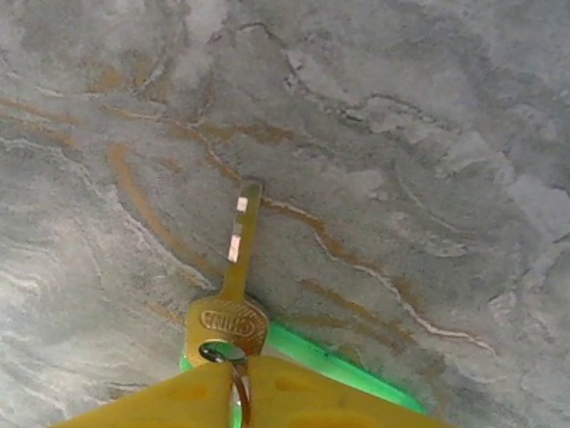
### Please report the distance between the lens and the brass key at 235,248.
Roughly 3.7 in from the viewpoint.

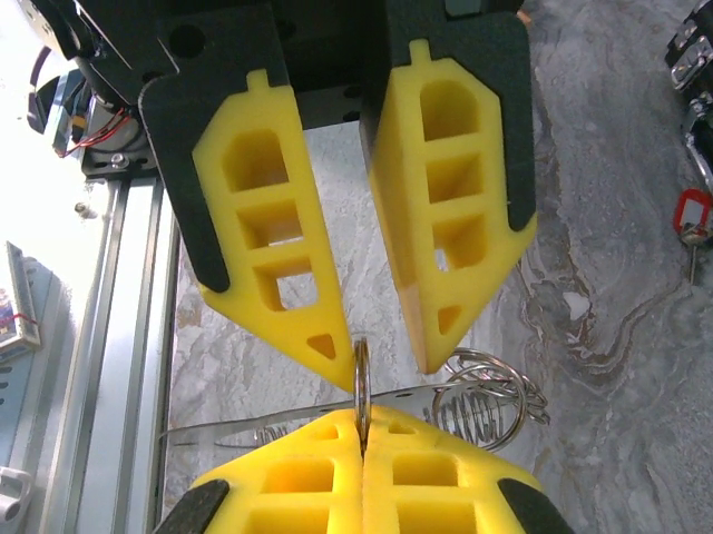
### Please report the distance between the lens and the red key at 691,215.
Roughly 13.6 in from the viewpoint.

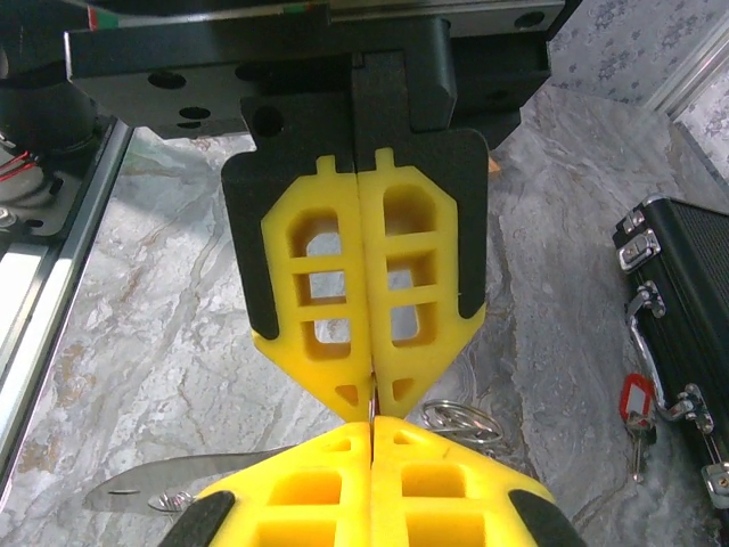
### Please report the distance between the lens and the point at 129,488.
Roughly 9.1 in from the viewpoint.

